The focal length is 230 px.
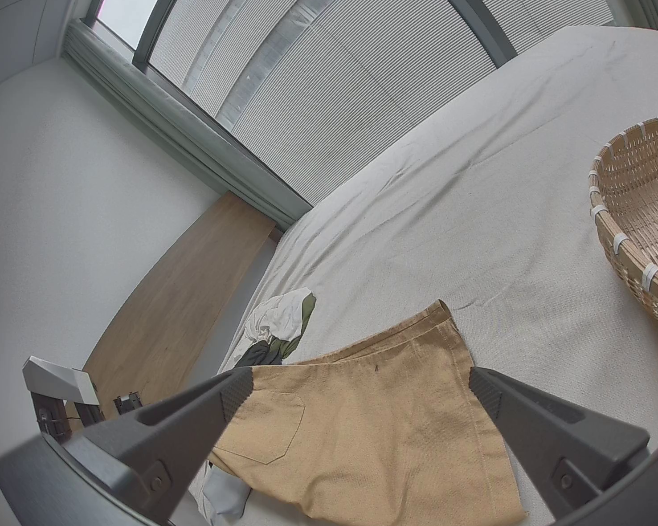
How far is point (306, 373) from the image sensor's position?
14.77 inches

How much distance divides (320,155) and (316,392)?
1.231 m

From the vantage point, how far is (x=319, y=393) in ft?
1.119

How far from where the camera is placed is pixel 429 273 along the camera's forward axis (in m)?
0.339

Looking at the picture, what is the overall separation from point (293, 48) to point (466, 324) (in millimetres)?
1368

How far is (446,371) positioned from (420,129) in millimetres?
926

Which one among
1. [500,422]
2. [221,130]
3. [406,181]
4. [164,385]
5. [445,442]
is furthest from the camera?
[221,130]

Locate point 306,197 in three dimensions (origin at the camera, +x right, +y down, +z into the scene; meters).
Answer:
(-0.153, -0.420, 1.474)

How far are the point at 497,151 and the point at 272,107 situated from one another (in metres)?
1.207

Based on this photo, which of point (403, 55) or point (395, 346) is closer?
point (395, 346)

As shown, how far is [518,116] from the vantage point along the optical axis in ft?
1.171

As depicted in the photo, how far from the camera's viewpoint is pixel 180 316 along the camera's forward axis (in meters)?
0.940

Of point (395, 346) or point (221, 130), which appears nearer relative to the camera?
point (395, 346)

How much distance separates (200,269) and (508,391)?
1.254 meters

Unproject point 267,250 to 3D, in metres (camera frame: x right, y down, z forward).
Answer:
(-0.392, -0.077, 1.450)

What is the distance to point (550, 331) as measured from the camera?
0.153 m

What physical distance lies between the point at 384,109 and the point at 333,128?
290 millimetres

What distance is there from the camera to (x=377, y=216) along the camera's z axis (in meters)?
0.604

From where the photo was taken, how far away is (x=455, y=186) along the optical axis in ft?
1.338

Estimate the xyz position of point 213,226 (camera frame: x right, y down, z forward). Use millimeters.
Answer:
(-657, -198, 1246)

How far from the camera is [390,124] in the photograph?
104.3cm

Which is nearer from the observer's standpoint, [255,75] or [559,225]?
[559,225]

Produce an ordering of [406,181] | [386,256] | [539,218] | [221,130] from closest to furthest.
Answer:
1. [539,218]
2. [386,256]
3. [406,181]
4. [221,130]
